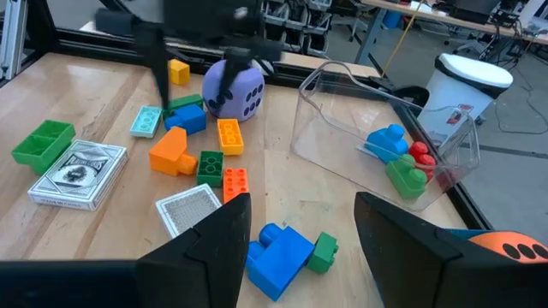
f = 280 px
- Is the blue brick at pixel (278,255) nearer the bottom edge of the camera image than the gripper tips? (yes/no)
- Yes.
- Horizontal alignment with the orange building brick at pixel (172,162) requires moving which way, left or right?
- Going by the photo, left.
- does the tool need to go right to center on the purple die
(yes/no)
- no
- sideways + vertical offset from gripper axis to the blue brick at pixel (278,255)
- Move 0.008 meters to the left and 0.140 meters down.
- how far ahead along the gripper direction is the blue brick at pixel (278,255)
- That'd be 0.132 meters.
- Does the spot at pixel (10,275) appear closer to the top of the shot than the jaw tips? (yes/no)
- No.
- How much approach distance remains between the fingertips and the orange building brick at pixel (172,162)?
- 0.231 meters in the pointing direction.
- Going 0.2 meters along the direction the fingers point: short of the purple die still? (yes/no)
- yes
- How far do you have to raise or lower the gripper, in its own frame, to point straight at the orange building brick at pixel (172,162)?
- You'd move 0.076 meters down.
